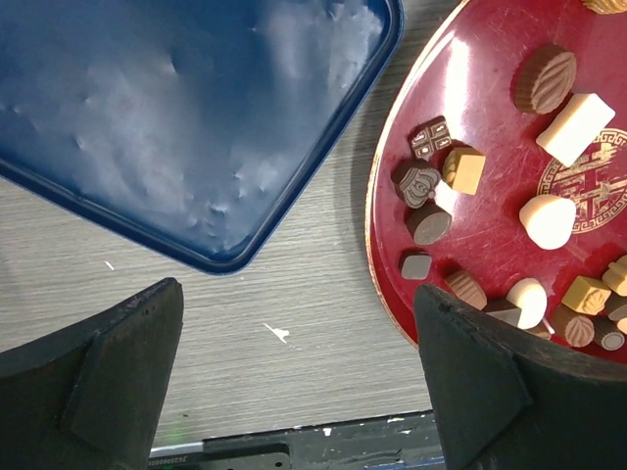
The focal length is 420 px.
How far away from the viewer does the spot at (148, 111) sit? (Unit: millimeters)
It's 222 millimeters away.

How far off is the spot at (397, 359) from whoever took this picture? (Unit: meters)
I'd say 0.326 meters.

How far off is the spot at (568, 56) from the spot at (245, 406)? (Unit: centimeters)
approx 31.4 centimeters

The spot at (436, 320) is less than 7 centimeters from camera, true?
No.

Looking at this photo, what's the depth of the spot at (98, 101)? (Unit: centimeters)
The depth is 21.7 centimeters.

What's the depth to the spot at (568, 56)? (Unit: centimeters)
Roughly 22.1 centimeters.

